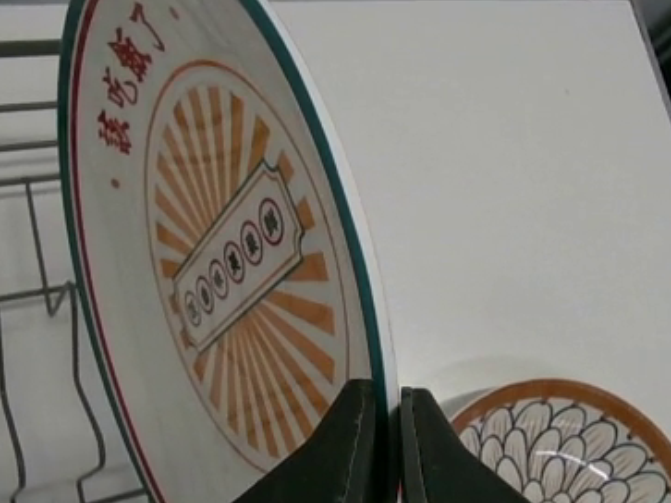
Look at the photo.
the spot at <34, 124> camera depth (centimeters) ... 42.3
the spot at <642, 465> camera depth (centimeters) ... 42.8
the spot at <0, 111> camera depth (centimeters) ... 42.1
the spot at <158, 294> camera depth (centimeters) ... 25.4
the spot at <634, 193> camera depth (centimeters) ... 51.9
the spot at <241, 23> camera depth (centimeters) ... 17.8
